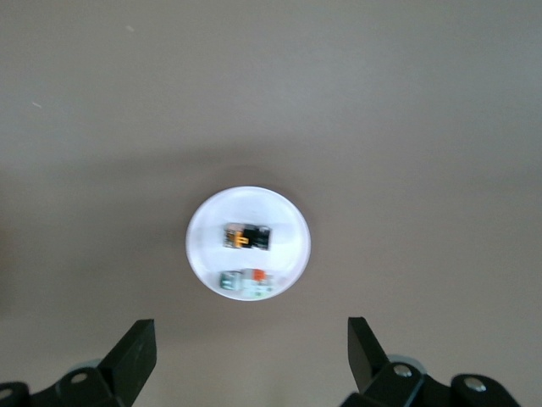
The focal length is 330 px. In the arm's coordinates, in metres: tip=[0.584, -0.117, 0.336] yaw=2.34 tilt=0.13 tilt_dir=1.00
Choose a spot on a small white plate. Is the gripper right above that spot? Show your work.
Small white plate: at (251, 205)
Going straight down, the gripper lands at: (256, 191)
Error right in the image ≈ -0.009 m
Error up in the image ≈ -0.022 m
Image right, in the arm's axes = (cos(yaw), sin(yaw)) = (cos(2.34), sin(2.34)) = (-0.696, 0.718)
Image up, in the arm's axes = (-sin(yaw), cos(yaw)) = (-0.718, -0.696)
Move = error right × image right + error up × image up = -0.009 × (-0.696, 0.718) + (-0.022) × (-0.718, -0.696) = (0.022, 0.009) m
Goal = tip + move = (0.584, -0.117) + (0.022, 0.009) = (0.606, -0.108) m
Length of the move = √(0.022² + 0.009²) = 0.024 m
Lined up (within 0.02 m)? 0.024 ≥ 0.02, so no
